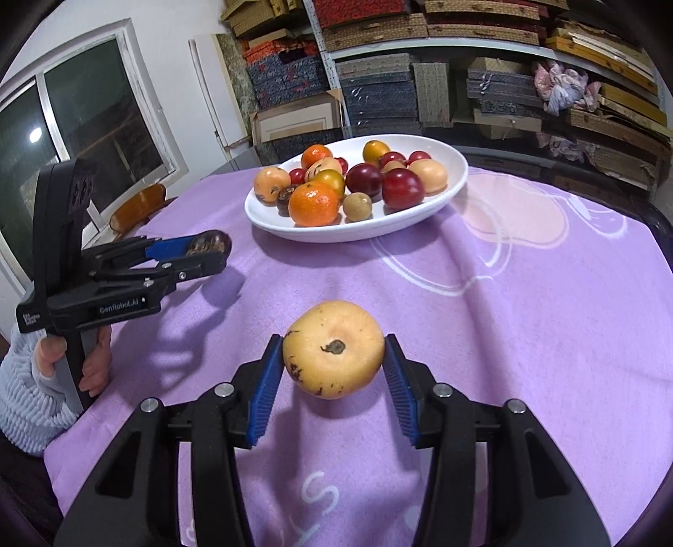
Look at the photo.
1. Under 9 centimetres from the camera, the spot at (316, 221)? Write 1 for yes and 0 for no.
0
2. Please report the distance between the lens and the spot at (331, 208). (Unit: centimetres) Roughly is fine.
23 centimetres from the camera.
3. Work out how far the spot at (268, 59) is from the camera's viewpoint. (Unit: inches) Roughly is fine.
Approximately 46 inches.
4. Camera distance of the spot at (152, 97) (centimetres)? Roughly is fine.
Somewhere near 91 centimetres.
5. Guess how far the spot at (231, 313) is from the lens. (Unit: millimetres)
Maybe 203 millimetres.
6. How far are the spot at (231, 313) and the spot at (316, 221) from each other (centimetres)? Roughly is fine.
I'd say 11 centimetres.
